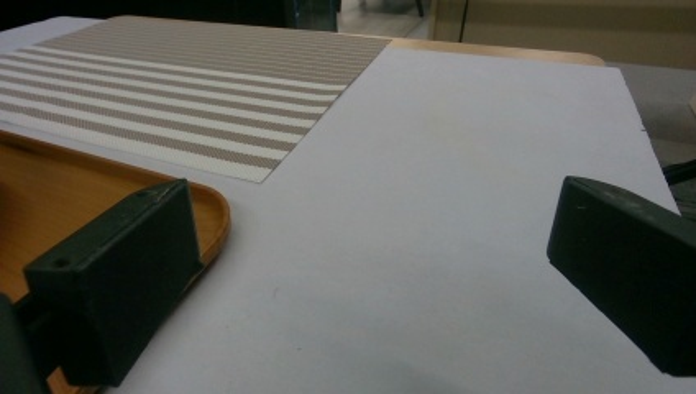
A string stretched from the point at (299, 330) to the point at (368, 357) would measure 0.030 meters.
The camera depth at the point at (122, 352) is 0.062 meters.
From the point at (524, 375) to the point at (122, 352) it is 0.129 meters.
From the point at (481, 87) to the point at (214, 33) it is 0.368 meters.
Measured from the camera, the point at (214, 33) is 0.485 meters away.
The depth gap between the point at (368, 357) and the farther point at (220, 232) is 0.038 meters.
